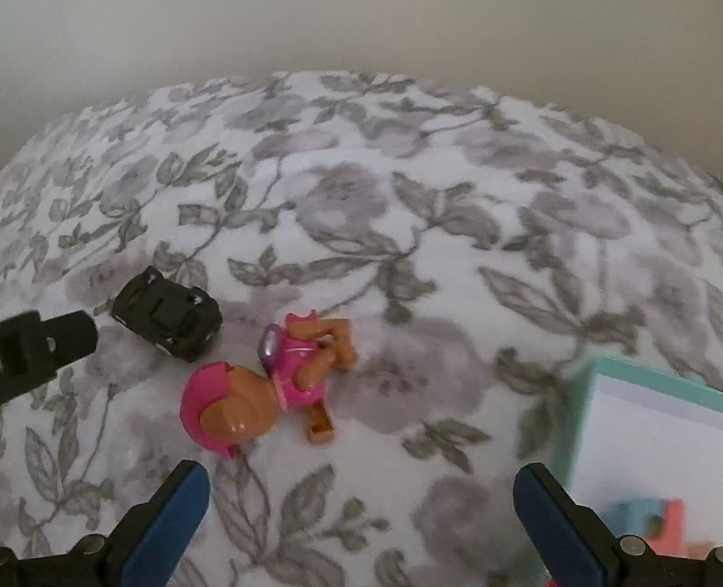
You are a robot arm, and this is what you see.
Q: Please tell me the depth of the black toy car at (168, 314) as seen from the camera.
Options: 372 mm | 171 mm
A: 171 mm
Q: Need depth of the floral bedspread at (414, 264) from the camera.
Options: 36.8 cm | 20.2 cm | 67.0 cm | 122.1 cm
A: 20.2 cm
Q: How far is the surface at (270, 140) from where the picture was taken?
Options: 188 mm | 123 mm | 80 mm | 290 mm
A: 290 mm
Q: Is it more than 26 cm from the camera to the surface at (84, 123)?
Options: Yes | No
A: Yes
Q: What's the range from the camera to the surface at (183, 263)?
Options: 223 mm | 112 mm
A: 223 mm
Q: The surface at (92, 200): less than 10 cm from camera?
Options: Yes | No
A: No
